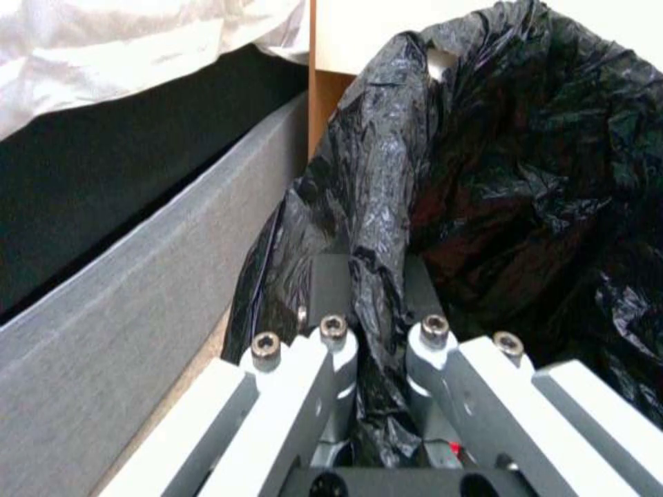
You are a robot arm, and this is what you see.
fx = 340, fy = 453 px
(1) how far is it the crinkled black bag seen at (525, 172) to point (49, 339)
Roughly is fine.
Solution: 390 millimetres.
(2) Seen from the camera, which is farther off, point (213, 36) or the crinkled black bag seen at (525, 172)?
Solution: Point (213, 36).
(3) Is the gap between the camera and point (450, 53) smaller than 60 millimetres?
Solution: No.
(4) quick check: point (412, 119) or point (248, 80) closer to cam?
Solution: Point (412, 119).
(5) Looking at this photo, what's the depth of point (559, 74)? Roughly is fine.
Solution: 152 millimetres.
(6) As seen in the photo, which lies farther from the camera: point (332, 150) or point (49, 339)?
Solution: Point (49, 339).
